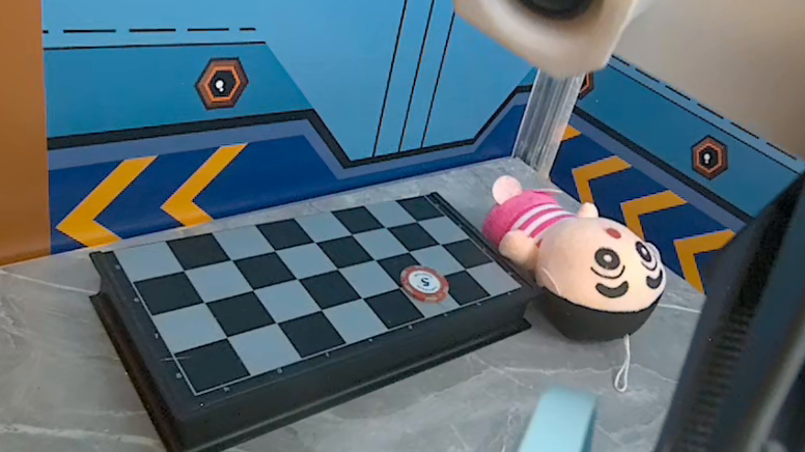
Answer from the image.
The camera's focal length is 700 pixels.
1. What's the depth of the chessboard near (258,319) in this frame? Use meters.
0.480 meters
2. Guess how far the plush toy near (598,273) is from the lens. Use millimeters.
581 millimeters
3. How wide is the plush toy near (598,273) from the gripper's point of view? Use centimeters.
8.7 centimeters
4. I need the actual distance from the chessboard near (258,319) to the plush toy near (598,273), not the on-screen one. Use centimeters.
27.3 centimeters
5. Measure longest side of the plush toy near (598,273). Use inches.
6.6 inches
